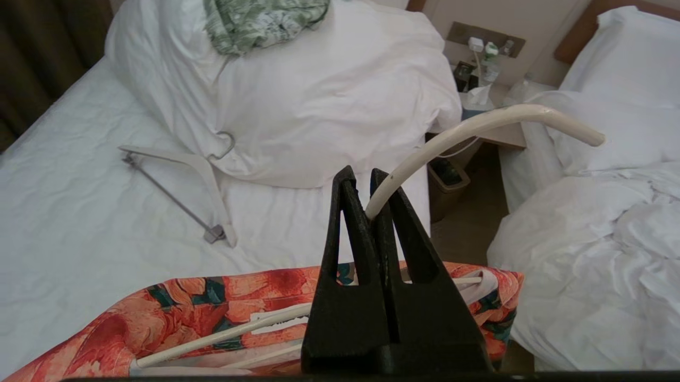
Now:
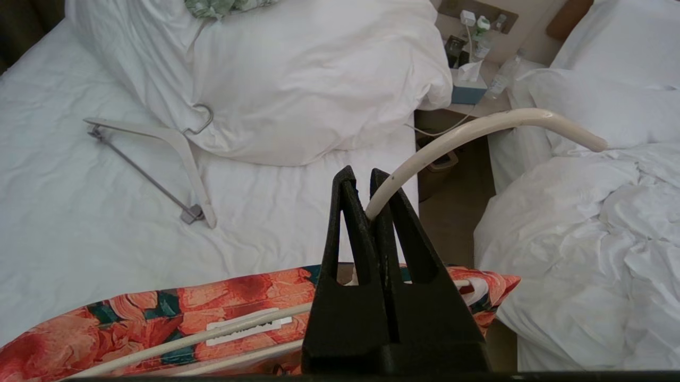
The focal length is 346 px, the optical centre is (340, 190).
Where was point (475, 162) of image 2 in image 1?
[488, 184]
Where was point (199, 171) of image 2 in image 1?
[221, 193]
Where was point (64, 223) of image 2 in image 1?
[99, 242]
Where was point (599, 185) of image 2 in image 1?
[611, 205]
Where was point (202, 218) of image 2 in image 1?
[223, 238]
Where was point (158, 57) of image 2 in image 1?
[186, 90]
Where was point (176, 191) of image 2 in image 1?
[200, 212]
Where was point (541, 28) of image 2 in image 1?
[549, 52]
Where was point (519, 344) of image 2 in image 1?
[536, 365]
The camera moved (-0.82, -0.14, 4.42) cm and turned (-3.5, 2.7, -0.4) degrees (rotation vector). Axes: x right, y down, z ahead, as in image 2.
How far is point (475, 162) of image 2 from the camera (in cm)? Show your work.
Match in image 1: (488, 184)
Lens distortion: small
With the camera's turn undone = (488, 184) rotated by (3.5, -2.7, 0.4) degrees = (470, 164)
Parallax in x = 470 - 475 = -5 px, too small to triangulate
Estimated depth: about 183.0 cm
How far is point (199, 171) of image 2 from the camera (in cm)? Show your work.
Match in image 1: (221, 193)
Lens distortion: small
With the camera's turn undone = (221, 193) rotated by (3.5, -2.7, 0.4) degrees = (202, 171)
Parallax in x = 202 - 199 = 3 px, too small to triangulate
Estimated depth: about 89.5 cm
